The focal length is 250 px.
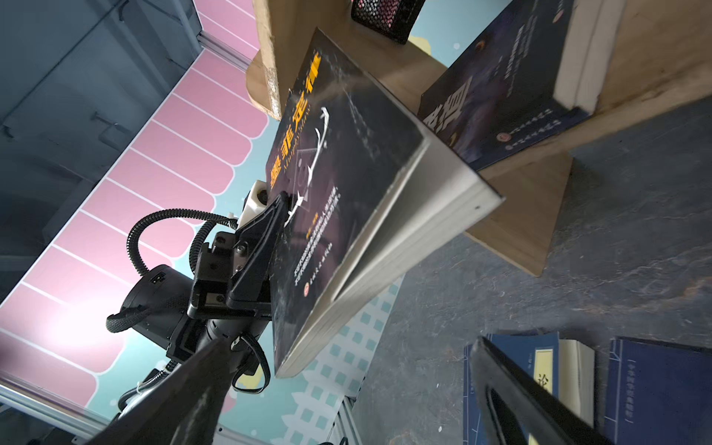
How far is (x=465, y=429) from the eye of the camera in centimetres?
34.0

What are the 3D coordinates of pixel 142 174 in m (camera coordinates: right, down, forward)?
(-0.634, -0.110, 0.759)

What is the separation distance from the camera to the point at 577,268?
1.041 ft

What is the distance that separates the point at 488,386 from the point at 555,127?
0.461ft

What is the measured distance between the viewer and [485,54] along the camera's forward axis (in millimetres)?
229

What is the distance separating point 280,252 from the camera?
0.180 m

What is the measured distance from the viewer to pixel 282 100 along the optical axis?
286 mm

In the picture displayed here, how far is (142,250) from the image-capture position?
72.0 cm

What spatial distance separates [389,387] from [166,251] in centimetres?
70.4

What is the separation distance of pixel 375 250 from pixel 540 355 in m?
0.302

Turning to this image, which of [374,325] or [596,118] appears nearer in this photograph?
[596,118]

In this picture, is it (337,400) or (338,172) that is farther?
(337,400)

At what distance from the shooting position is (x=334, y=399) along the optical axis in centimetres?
75.0

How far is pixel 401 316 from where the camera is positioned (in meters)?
0.678

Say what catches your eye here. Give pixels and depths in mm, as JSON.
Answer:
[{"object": "black wolf-eye book", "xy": [500, 88], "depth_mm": 181}]

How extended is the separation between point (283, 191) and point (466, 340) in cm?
41.2

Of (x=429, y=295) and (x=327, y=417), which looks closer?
(x=429, y=295)

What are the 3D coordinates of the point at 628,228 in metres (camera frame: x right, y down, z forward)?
(0.322, 0.016, 0.286)
